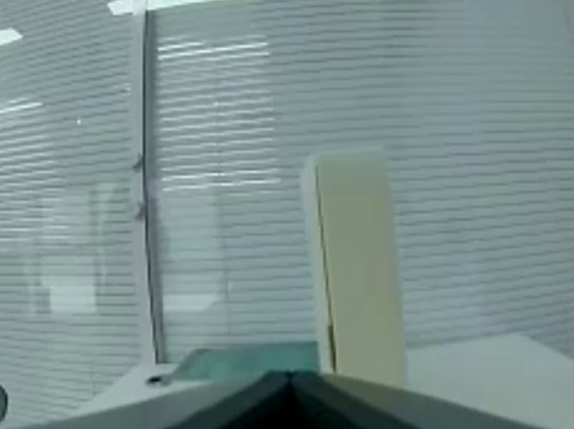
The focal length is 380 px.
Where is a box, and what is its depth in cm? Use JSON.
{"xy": [357, 269], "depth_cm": 27.2}
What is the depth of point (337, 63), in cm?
80.1
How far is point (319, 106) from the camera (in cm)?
79.4
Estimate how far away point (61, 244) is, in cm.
79.4
